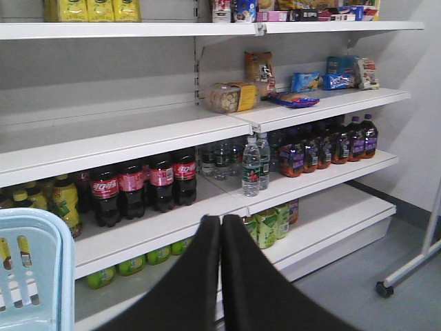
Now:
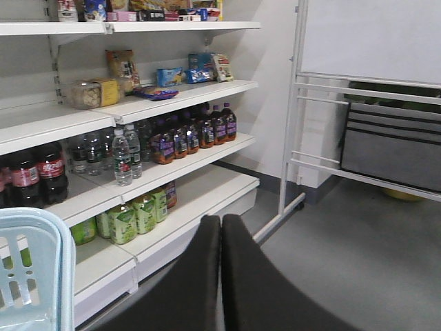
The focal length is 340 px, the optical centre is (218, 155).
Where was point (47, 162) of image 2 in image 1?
[182, 164]
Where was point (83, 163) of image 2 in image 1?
[210, 166]
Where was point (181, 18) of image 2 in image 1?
[333, 18]
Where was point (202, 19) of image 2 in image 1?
[356, 19]
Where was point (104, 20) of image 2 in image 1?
[253, 20]
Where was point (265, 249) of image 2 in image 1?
[399, 293]
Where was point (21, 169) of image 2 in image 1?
[159, 169]
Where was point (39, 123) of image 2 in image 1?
[180, 125]
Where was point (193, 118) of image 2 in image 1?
[327, 129]
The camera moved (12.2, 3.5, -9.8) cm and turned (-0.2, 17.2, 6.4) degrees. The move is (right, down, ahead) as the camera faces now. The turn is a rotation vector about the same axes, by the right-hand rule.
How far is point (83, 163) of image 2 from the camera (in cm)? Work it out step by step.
Match in image 1: (210, 166)
Lens distortion: small
With the camera's turn undone = (210, 166) rotated by (0.2, -17.2, -6.4) degrees = (105, 172)
Shift in x = 105 - 83 = 22 px
Pixels from centre = 105 - 218 = -113 px
Depth = (focal length · move right - pixels from centre · move ahead) / shift = (340 · 12.2 - (-113) · (-9.8)) / 22 = (4148 - 1107.4) / 22 = 3040.6 / 22 = 138.2 cm
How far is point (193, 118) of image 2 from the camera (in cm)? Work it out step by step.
Match in image 1: (327, 129)
Lens distortion: small
With the camera's turn undone = (327, 129) rotated by (0.2, -17.2, -6.4) degrees = (218, 123)
Shift in x = 218 - 193 = 25 px
Pixels from centre = 218 - 218 = 0 px
Depth = (focal length · move right - pixels from centre · move ahead) / shift = (340 · 12.2 - 0 · (-9.8)) / 25 = (4148 - 0) / 25 = 4148 / 25 = 165.9 cm
